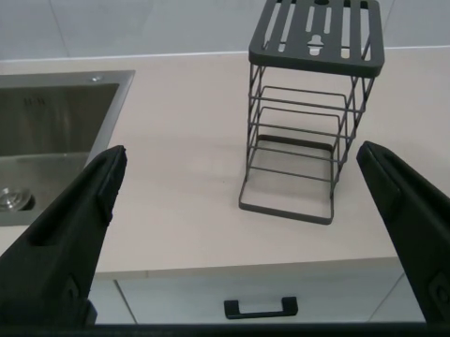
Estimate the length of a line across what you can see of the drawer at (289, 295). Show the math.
Physical size ≈ 35.0 cm
Endpoints: (127, 299), (387, 294)
Size in pixels = √((387 - 127)² + (299 - 294)²) = 260 px
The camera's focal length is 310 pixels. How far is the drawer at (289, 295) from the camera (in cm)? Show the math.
Distance from the camera = focal length · physical size / size in pixels = 310 · 35.0 / 260 = 41.7 cm
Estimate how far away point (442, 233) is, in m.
0.081
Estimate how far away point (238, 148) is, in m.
0.462
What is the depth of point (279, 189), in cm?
39.8
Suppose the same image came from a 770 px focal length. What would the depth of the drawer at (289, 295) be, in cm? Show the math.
Distance from the camera = focal length · physical size / size in pixels = 770 · 35.0 / 260 = 103.7 cm
